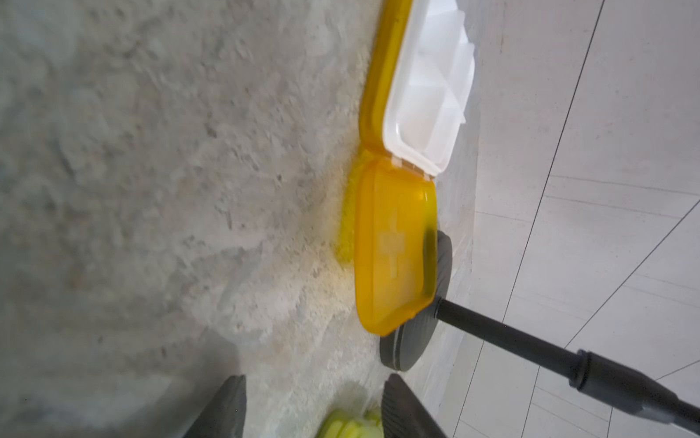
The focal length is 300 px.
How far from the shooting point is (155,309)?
0.064 m

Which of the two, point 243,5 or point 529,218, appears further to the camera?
point 529,218

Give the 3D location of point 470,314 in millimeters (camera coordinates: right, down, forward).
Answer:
(88, 67, 235)

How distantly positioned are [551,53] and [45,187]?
349mm

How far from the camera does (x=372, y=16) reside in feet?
0.366

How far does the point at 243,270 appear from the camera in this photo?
3.34 inches

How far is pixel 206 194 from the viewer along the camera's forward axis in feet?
0.225

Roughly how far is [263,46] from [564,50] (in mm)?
298

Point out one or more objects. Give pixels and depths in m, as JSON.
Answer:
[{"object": "orange-yellow lid", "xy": [396, 246], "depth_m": 0.153}]

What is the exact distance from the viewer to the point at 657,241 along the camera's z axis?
388 mm

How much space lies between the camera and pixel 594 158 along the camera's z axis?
13.35 inches

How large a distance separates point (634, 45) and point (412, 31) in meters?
0.249

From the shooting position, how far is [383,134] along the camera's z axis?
11.7 centimetres

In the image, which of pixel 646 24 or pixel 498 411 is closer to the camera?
pixel 646 24

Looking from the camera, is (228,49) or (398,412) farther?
(398,412)

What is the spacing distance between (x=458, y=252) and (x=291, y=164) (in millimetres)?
346

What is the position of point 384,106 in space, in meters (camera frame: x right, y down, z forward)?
(0.012, -0.040, 0.114)

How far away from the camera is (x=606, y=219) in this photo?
39.5 cm
